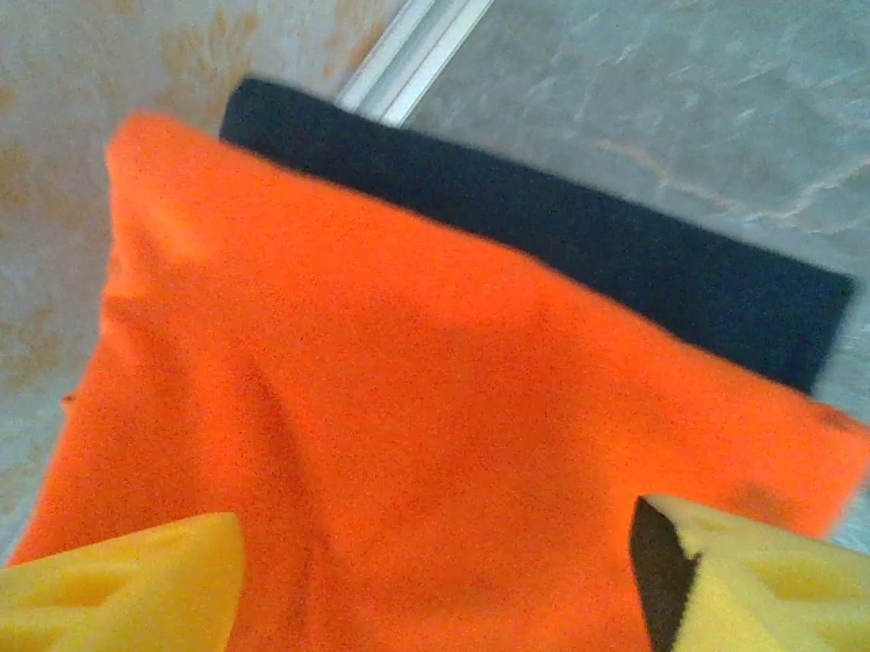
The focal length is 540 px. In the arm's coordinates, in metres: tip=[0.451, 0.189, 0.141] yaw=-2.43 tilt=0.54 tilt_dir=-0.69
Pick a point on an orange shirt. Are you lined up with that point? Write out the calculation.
Orange shirt: at (409, 409)
Spot straight below the gripper: (453, 477)
Offset right in the picture ≈ -0.010 m
Offset up in the picture ≈ 0.017 m
Picture right, in the arm's axes = (cos(yaw), sin(yaw)) = (cos(-2.43), sin(-2.43)) = (-0.757, -0.653)
Picture up, in the arm's axes = (-sin(yaw), cos(yaw)) = (0.653, -0.757)
Move = offset right × picture right + offset up × picture up = -0.010 × (-0.757, -0.653) + 0.017 × (0.653, -0.757) = (0.019, -0.006) m
New position = tip + move = (0.451, 0.189) + (0.019, -0.006) = (0.470, 0.183) m
Length of the move = √(0.019² + (-0.006)²) = 0.01992 m
Lined up (within 0.02 m)? 0.01992 < 0.02, so yes
